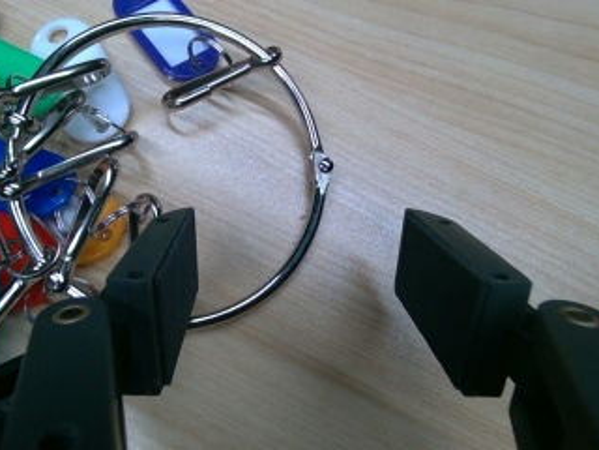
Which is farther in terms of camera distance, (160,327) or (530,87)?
(530,87)

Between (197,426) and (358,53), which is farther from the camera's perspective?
(358,53)

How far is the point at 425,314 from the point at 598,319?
0.029m

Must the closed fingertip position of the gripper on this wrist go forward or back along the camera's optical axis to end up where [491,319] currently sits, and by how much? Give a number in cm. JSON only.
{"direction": "back", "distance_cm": 4.2}

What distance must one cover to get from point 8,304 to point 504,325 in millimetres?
108

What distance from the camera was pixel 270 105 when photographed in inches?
5.15

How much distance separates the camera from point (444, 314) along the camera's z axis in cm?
8.0

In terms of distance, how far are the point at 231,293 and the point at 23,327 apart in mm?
55

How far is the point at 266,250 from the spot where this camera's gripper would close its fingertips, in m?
0.009

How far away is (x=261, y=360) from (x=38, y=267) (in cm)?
6.0

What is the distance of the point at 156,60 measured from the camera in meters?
0.126

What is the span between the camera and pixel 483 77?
0.478 feet

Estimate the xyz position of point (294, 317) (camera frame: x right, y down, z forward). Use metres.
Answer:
(-0.001, 0.025, 0.111)

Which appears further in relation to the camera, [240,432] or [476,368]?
[240,432]

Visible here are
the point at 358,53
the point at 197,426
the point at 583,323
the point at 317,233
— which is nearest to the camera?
the point at 583,323

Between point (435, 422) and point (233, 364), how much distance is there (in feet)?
0.178

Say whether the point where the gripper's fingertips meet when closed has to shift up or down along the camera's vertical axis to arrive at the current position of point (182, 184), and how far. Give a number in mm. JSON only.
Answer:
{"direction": "up", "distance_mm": 18}

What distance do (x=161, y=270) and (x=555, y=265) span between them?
11.5cm

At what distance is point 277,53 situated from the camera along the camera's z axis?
12.1cm

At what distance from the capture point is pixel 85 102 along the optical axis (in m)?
0.112

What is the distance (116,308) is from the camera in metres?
0.063

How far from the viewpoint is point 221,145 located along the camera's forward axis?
12.4cm

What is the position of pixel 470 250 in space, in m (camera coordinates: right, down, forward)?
(0.032, 0.005, 0.079)

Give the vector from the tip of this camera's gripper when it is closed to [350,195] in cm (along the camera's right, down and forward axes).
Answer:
(1.6, -1.5, 1.2)

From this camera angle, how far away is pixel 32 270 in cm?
9.1

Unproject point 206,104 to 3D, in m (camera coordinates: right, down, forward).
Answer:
(-0.030, -0.039, 0.128)

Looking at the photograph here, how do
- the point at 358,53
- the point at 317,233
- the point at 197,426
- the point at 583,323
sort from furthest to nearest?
the point at 358,53 > the point at 317,233 > the point at 197,426 > the point at 583,323
